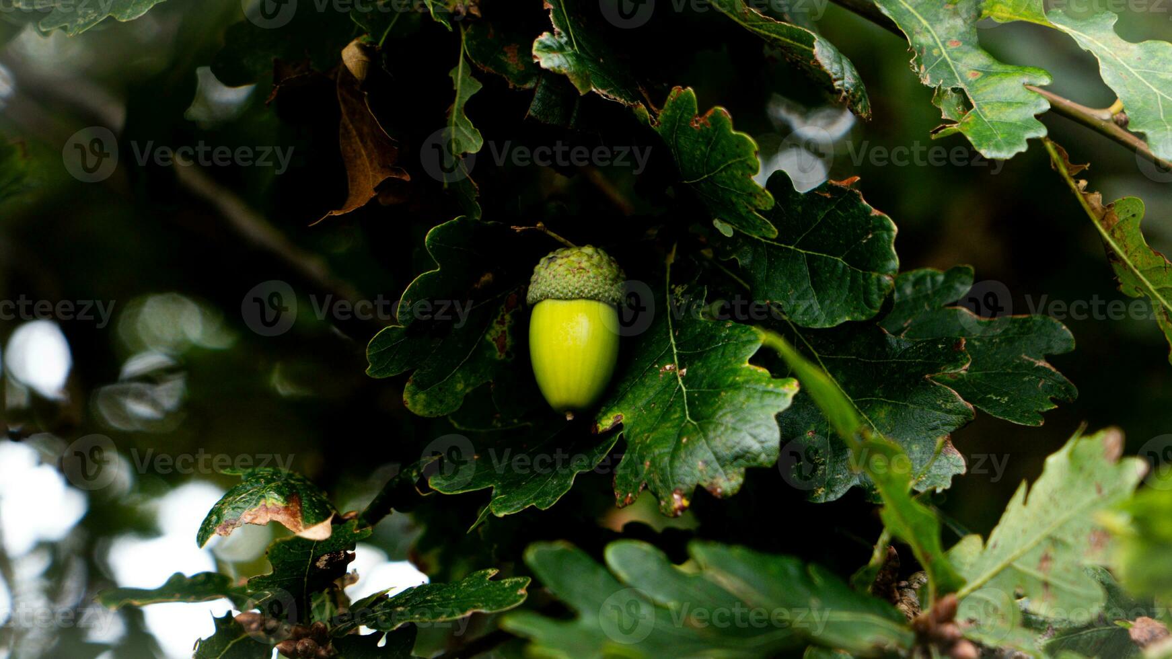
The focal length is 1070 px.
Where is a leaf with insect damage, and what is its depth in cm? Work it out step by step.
Pixel: (691, 406)
Opposite edges: (673, 514), (704, 292)
Size in pixels = √((704 - 673)² + (514 - 292)²) = 224 px
Actual size ≈ 3.6 cm
Depth = focal length · actual size / size in pixels = 1070 · 3.6 / 224 = 17.2 cm
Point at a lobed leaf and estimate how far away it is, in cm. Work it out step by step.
Pixel: (876, 469)
Opposite edges: (767, 331), (957, 586)
Size in pixels = √((957 - 767)² + (586 - 331)²) = 318 px
Actual size ≈ 4.0 cm
Depth = focal length · actual size / size in pixels = 1070 · 4.0 / 318 = 13.5 cm
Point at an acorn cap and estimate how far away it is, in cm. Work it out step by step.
Pixel: (576, 276)
Opposite edges: (530, 280), (626, 275)
Size in pixels = √((626 - 530)² + (280 - 275)²) = 96 px
Actual size ≈ 1.8 cm
Depth = focal length · actual size / size in pixels = 1070 · 1.8 / 96 = 20.1 cm
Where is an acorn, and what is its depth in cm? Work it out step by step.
Pixel: (574, 325)
Opposite edges: (568, 418), (579, 247)
Size in pixels = √((579 - 568)² + (418 - 247)²) = 171 px
Actual size ≈ 3.1 cm
Depth = focal length · actual size / size in pixels = 1070 · 3.1 / 171 = 19.4 cm
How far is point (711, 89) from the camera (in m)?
0.274
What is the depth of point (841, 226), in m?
0.178
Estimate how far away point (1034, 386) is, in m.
0.198
